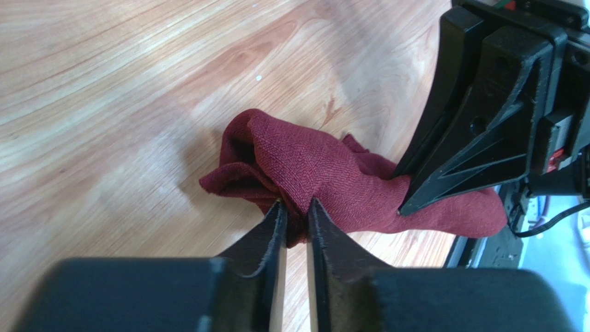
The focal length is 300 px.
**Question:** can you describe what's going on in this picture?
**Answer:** a dark red cloth is bunched up on a light wood-grain surface, with the black gripper at the bottom edge closing on it. another black robotic gripper on the right is also holding the cloth. there's something light blue in the lower right corner.

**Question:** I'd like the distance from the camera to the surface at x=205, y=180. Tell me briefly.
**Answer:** The surface at x=205, y=180 is at a depth of 14.0 cm.

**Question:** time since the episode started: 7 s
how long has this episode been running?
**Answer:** 7 s

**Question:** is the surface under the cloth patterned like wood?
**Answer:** yes, it has a wood grain

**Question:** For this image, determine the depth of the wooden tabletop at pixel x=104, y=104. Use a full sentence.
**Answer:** The wooden tabletop at pixel x=104, y=104 is at a depth of 13.2 cm.

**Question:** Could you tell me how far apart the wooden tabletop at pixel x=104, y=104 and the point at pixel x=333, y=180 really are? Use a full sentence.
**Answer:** The point at pixel x=333, y=180 lies at a distance from the wooden tabletop at pixel x=104, y=104 of about 10.9 cm.

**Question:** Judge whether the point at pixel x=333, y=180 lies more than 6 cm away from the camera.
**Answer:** Yep.

